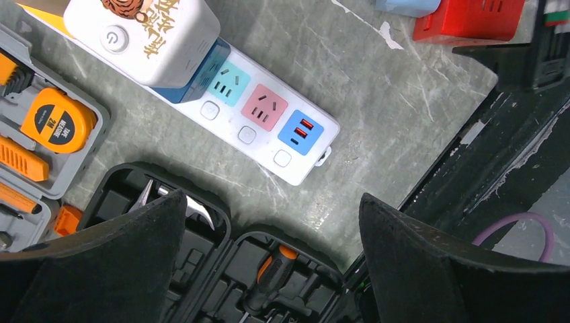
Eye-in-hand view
Q: The white charger near (153, 36) would linger in the frame longest under a pan in which direction, left or right?
A: left
Q: Suppose a toy car drives from the white charger near (153, 36) straight to the photo's right side. Does it have to cross the middle of the photo?
A: yes
